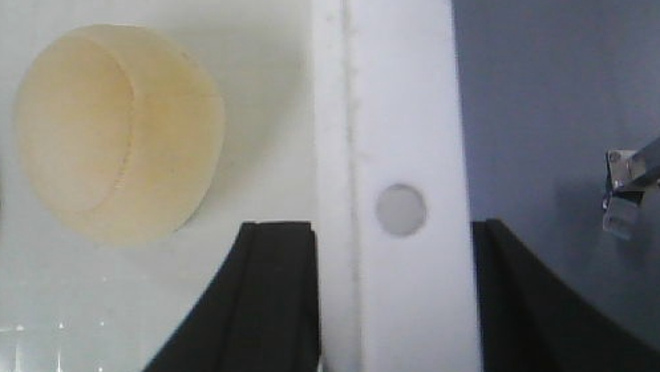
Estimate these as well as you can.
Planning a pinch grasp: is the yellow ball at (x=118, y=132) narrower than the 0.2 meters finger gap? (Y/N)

Y

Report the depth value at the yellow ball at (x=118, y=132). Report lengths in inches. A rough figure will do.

10 inches

